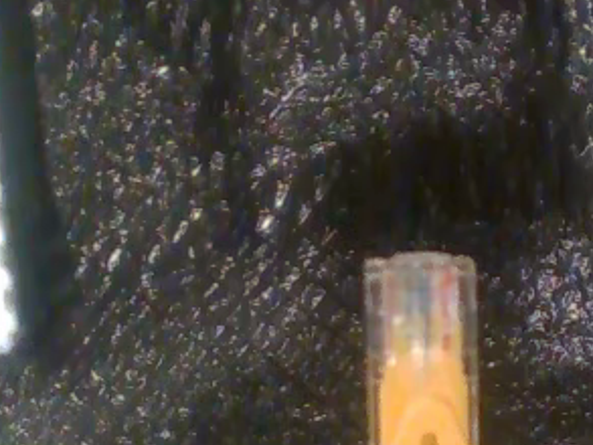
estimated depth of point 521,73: 14 inches
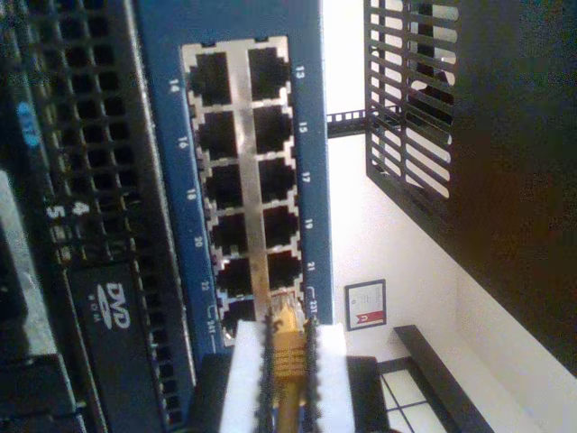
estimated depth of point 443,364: 151 inches
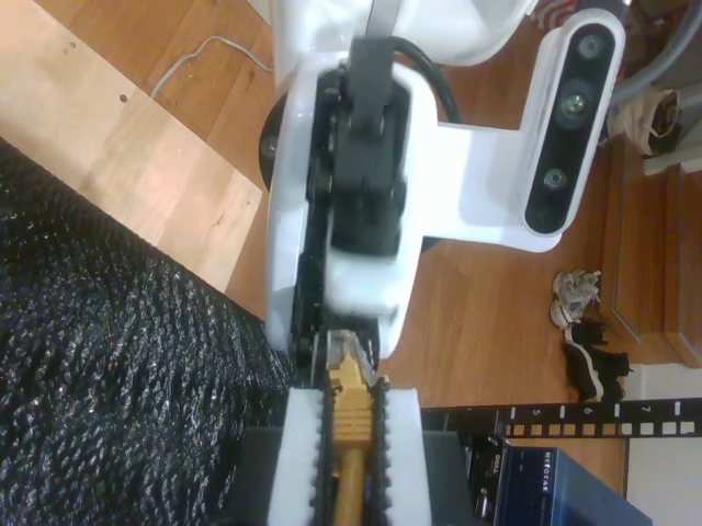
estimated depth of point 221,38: 81 inches
